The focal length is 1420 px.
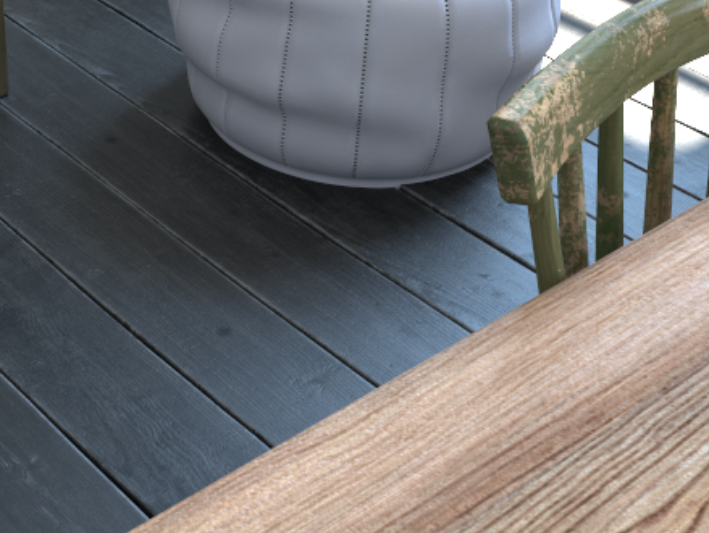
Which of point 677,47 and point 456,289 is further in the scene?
point 456,289

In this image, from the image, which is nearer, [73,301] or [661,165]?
[661,165]

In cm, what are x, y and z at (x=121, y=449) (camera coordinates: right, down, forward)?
(-27, 21, 167)

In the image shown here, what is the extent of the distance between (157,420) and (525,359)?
105 cm

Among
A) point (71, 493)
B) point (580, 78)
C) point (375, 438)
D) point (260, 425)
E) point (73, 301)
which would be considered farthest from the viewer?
point (73, 301)

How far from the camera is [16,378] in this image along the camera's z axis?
1.76 metres

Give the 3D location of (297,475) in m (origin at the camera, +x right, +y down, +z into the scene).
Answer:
(-0.03, 0.09, 0.65)

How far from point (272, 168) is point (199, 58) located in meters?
0.21

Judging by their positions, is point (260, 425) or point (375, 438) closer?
point (375, 438)

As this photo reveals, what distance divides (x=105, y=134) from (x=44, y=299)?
43 cm

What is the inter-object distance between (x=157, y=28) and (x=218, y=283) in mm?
761

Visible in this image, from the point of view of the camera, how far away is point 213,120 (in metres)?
2.19

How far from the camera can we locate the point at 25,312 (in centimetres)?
186

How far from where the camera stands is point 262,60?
204 cm

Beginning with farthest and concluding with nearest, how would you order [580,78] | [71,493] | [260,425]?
[260,425]
[71,493]
[580,78]

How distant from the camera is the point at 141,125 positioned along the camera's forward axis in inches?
89.1

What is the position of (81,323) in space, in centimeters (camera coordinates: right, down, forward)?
(-36, 7, 185)

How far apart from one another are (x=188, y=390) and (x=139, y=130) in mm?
626

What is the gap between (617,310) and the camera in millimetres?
769

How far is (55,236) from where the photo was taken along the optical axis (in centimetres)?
200

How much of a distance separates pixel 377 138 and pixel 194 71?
1.14 ft

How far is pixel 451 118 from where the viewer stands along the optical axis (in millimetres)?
2068

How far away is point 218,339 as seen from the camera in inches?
72.7
